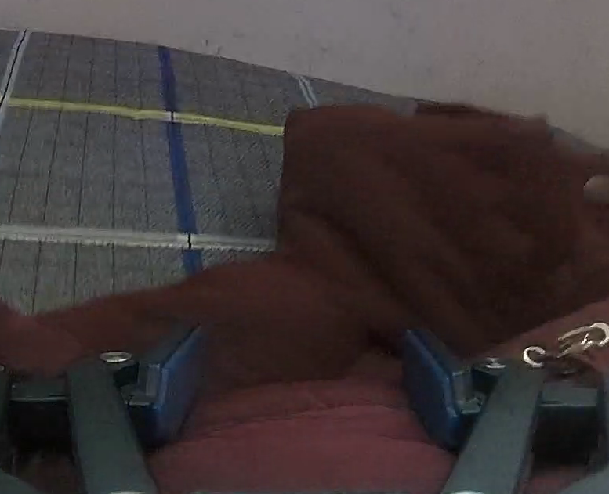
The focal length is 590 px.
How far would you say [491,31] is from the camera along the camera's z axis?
35.7cm

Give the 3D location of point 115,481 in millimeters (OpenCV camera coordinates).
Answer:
(-24, 30, 68)

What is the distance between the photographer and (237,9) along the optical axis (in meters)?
0.343

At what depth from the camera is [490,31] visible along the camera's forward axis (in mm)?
357

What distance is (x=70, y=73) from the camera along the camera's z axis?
337 mm

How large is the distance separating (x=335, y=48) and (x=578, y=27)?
0.178 m

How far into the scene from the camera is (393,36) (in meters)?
0.358

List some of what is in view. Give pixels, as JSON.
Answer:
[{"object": "dark red padded jacket", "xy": [434, 210]}, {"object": "grey checked cover", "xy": [11, 147]}]

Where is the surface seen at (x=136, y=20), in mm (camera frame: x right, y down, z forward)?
(-107, -142, 339)

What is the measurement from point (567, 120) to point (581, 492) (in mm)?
411

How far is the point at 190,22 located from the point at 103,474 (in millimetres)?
329

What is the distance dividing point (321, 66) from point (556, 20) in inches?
6.66

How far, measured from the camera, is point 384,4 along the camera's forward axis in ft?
1.125

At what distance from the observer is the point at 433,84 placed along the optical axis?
0.382 metres

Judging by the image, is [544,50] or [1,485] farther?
[544,50]

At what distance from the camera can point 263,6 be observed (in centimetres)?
34.2
